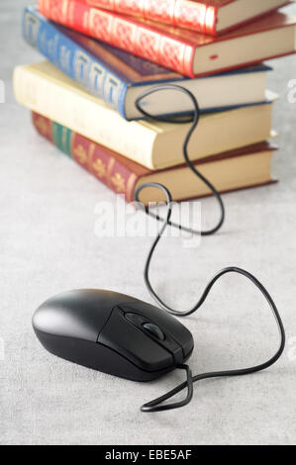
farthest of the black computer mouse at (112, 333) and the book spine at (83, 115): book spine
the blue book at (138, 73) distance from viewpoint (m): 0.946
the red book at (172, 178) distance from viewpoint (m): 0.959
